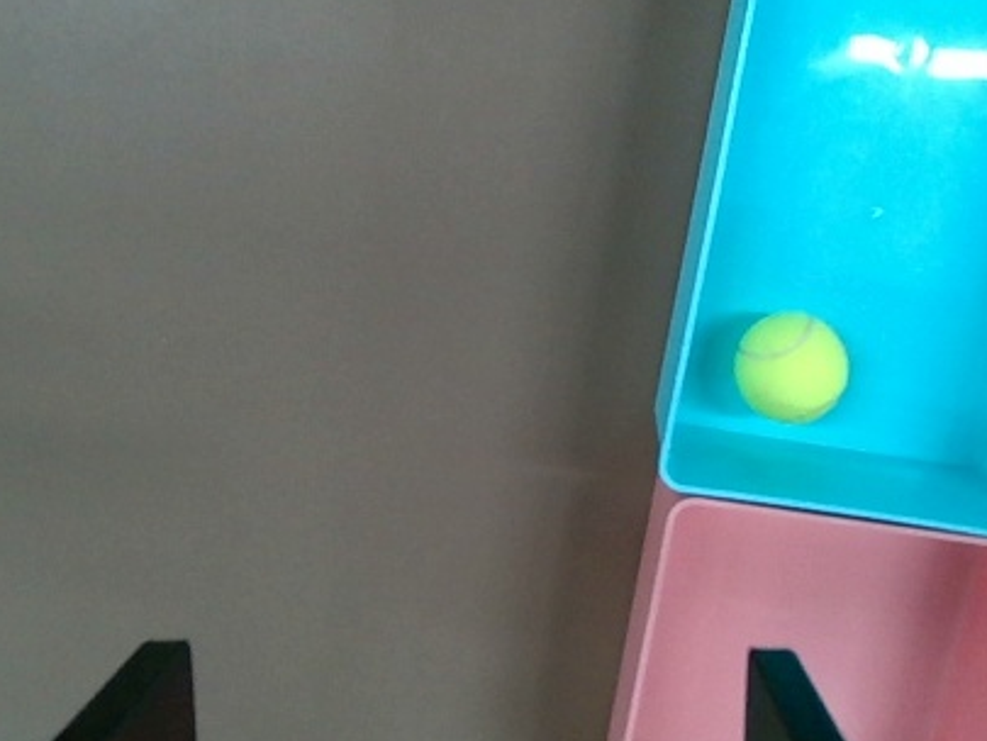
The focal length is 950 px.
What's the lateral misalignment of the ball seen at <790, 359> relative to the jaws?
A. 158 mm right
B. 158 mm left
A
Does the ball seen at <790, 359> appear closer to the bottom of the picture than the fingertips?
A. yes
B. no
B
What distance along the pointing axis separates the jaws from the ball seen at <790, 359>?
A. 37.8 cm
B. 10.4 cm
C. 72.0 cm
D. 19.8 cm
A
